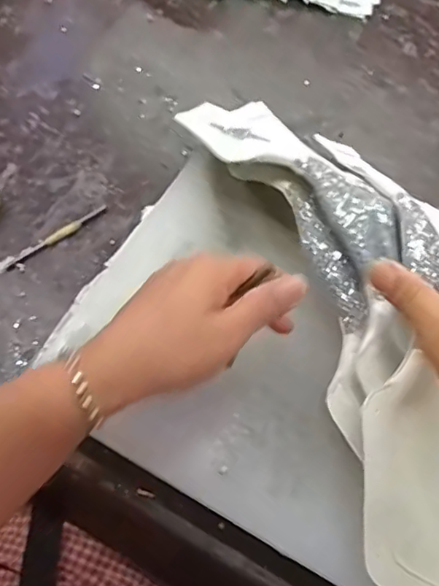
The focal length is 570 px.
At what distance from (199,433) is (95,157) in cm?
28.8

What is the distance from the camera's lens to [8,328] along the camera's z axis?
0.445m

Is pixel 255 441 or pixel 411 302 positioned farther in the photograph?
pixel 255 441

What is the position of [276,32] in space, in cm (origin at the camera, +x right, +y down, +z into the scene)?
(6.0, -27.5, 62.2)

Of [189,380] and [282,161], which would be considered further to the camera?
[282,161]

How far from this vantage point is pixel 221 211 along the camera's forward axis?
0.457 m

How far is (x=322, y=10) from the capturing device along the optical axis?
2.107 feet

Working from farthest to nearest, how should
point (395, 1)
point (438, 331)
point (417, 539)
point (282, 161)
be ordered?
point (395, 1) → point (282, 161) → point (417, 539) → point (438, 331)

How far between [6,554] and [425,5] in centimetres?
70.9

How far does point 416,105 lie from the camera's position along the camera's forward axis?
0.587m

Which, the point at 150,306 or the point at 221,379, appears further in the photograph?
the point at 221,379

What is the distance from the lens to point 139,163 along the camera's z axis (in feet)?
1.725

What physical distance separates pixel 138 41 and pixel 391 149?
0.914 feet

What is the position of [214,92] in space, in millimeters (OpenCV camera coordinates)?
(-6, -195, 568)

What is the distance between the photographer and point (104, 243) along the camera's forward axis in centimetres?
48.7

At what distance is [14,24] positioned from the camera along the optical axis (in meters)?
0.609

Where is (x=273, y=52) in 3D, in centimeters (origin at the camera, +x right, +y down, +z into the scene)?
(5.6, -24.7, 60.6)

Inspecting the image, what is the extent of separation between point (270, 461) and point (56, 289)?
8.95 inches

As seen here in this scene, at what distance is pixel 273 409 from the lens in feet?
1.243

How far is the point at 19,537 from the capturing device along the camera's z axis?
1.644ft

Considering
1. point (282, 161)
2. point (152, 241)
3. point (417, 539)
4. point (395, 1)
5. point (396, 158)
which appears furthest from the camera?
point (395, 1)

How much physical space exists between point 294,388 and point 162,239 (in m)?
0.156

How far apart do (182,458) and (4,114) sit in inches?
14.78
